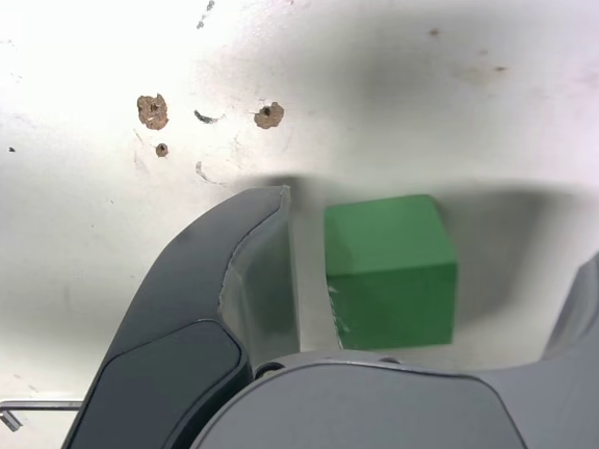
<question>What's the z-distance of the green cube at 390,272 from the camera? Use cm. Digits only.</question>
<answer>12.3</answer>
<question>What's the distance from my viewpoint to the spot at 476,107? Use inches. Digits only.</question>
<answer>5.3</answer>
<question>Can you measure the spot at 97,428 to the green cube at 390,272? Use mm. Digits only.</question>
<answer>87</answer>
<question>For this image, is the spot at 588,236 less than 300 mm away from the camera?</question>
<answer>Yes.</answer>
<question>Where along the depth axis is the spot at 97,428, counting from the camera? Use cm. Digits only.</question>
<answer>6.0</answer>
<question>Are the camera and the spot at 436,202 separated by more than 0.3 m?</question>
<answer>No.</answer>
